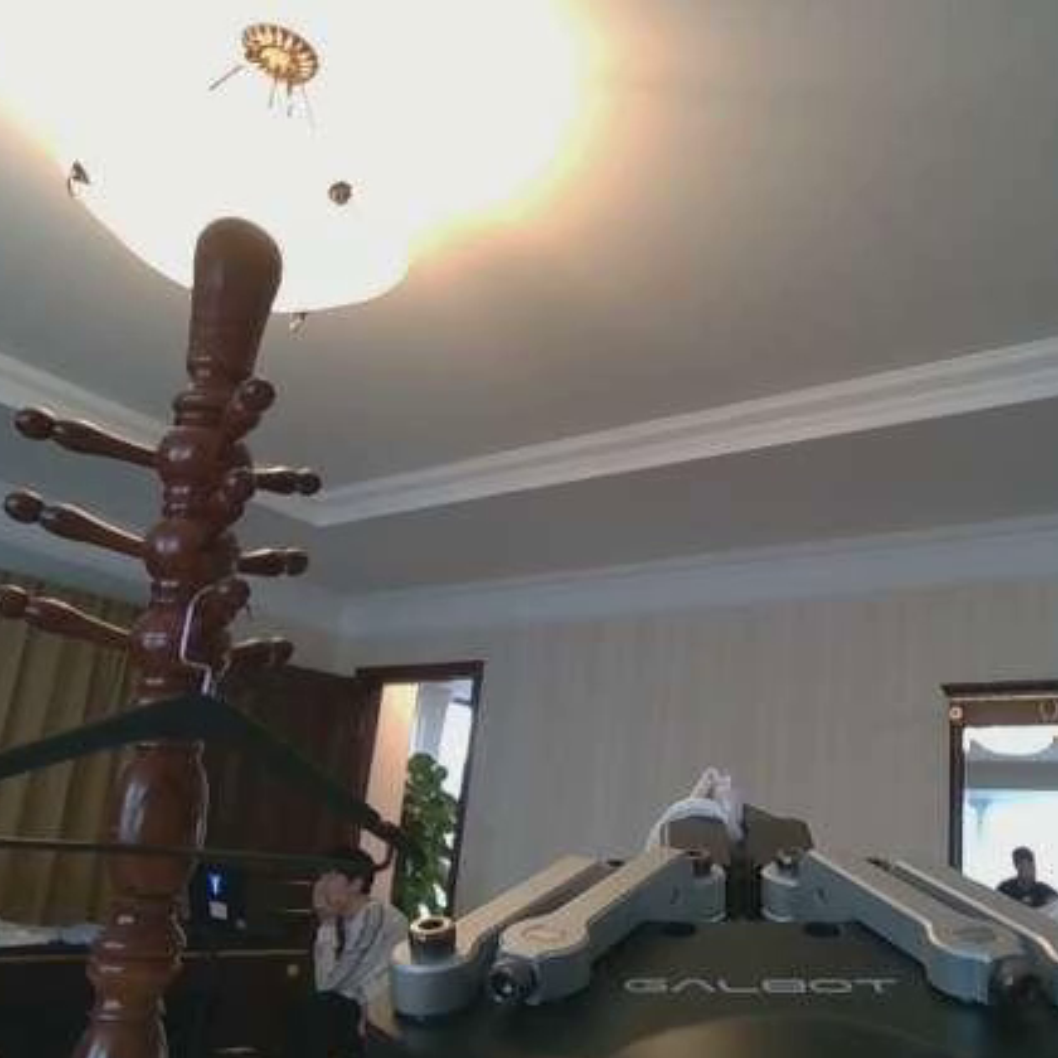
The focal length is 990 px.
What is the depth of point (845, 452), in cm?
317.0
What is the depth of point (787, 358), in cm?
288.8
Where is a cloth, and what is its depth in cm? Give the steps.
Position in the image: (351, 968)
Opposite edges: (341, 994), (372, 901)
Span in pixels = sqrt((372 - 341)**2 + (994 - 901)**2) = 98 px
Physical span ~ 34.0 cm
Depth = focal length * physical span / span in pixels = 990 * 34.0 / 98 = 343.5 cm
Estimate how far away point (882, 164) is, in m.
2.071
